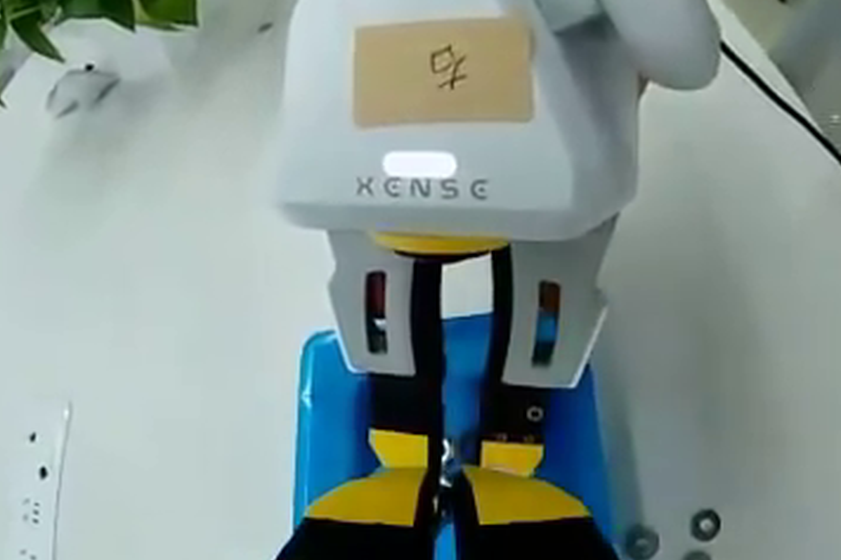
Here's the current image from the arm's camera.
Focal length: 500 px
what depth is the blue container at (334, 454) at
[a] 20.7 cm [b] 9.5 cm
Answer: [a]
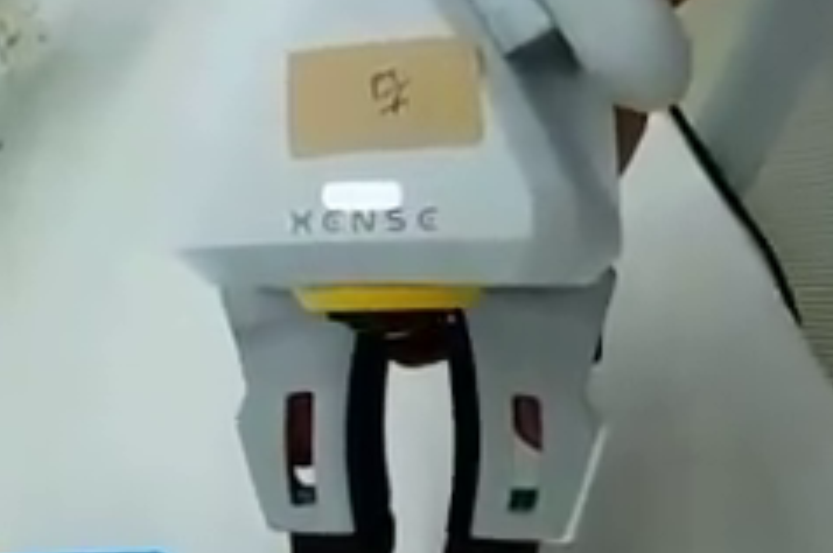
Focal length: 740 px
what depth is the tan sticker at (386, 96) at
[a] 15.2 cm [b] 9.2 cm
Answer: [b]
